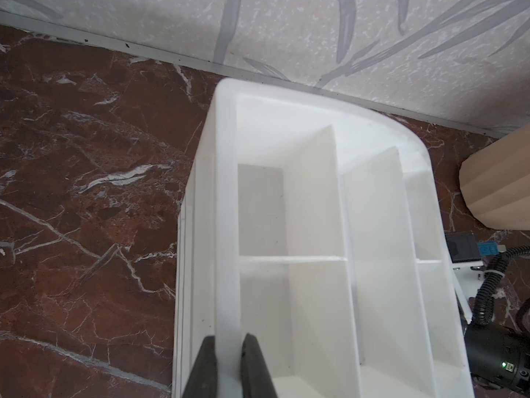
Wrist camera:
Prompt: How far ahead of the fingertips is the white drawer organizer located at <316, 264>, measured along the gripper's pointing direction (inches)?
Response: Around 1.8in forward.

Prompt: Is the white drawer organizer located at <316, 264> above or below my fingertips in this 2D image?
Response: The white drawer organizer located at <316, 264> appears above the fingertips in the 2D image.

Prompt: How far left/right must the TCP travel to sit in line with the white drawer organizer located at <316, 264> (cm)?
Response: For the white drawer organizer located at <316, 264>: 4.7cm right.

